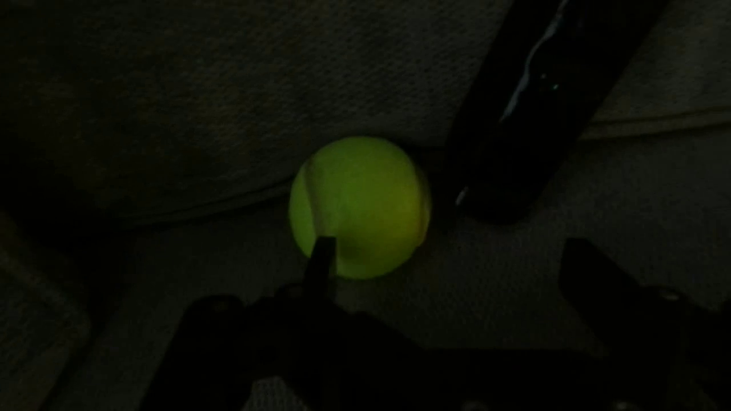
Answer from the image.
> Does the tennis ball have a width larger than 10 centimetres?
no
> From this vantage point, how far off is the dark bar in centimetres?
15.4
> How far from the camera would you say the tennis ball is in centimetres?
16.1
